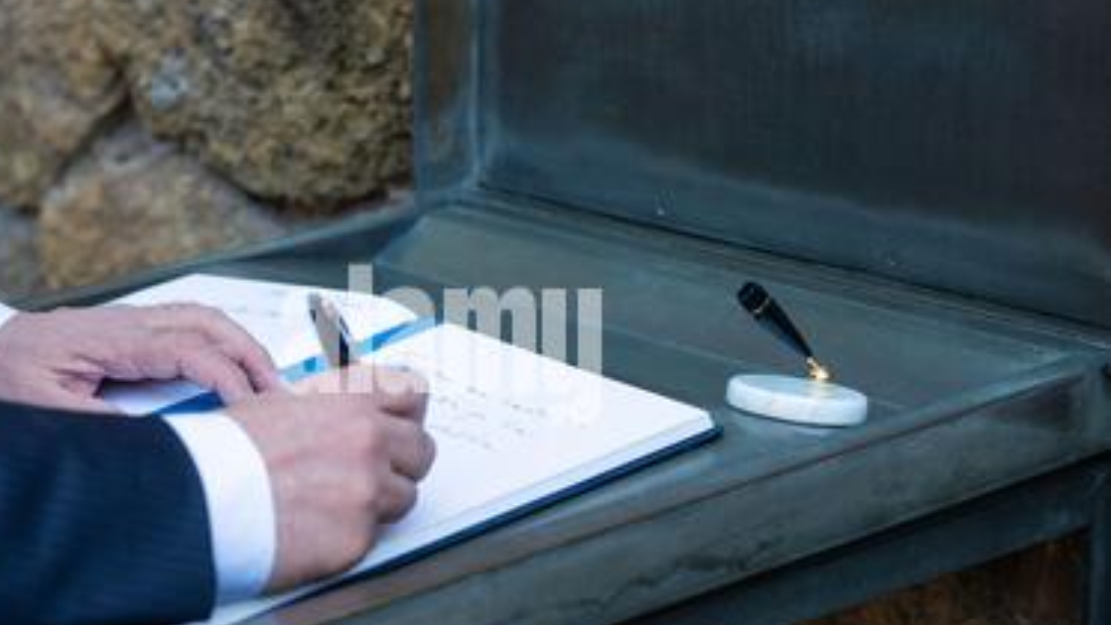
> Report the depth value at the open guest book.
Roughly 6.7 feet.
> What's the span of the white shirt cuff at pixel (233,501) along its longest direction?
Roughly 0.3 feet.
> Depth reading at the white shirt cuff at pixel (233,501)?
Roughly 6.1 feet.
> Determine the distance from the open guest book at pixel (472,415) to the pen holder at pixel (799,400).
Roughly 0.6 feet.
